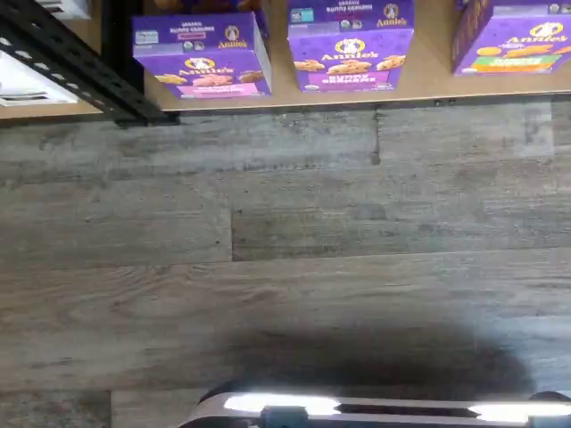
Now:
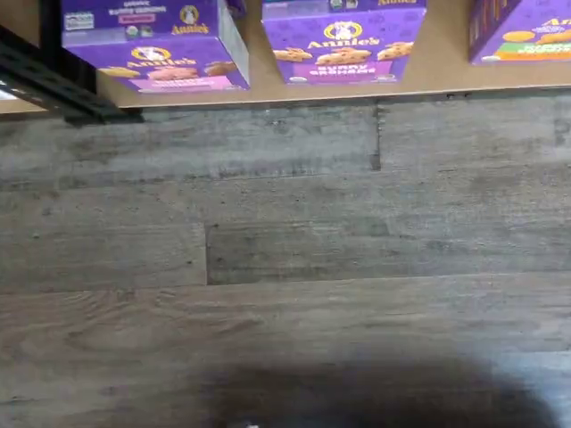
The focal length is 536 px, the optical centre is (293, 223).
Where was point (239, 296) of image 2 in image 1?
[259, 271]
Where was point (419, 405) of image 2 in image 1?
[412, 362]
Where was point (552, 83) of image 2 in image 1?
[521, 91]
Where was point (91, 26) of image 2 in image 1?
[156, 41]
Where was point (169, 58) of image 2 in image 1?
[212, 67]
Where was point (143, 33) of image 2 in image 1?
[196, 47]
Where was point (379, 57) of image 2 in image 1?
[378, 68]
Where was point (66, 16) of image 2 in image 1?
[136, 33]
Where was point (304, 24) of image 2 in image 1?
[320, 40]
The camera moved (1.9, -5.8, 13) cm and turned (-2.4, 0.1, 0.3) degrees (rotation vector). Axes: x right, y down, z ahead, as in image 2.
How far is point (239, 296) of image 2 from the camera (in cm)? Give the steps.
In image 1: (259, 271)
Lens distortion: small
Without the rotation = (259, 271) rotated by (2.4, -0.1, -0.3) degrees = (258, 249)
Parallax in y = 249 − 296 = -47 px
Pixels from centre = 249 − 223 = 26 px
Depth = (focal length × move down − pixels from centre × move ahead) ÷ parallax = (536 × (-5.8) − 26 × 13) ÷ (-47) = (-3108.8 − 338) ÷ (-47) = -3446.8 ÷ (-47) = 73.3 cm
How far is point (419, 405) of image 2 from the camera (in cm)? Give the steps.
In image 1: (412, 362)
Lens distortion: small
Without the rotation = (412, 362) rotated by (2.4, -0.1, -0.3) degrees = (411, 338)
Parallax in y = 338 − 405 = -67 px
Pixels from centre = 338 − 223 = 115 px
Depth = (focal length × move down − pixels from centre × move ahead) ÷ parallax = (536 × (-5.8) − 115 × 13) ÷ (-67) = (-3108.8 − 1495) ÷ (-67) = -4603.8 ÷ (-67) = 68.7 cm
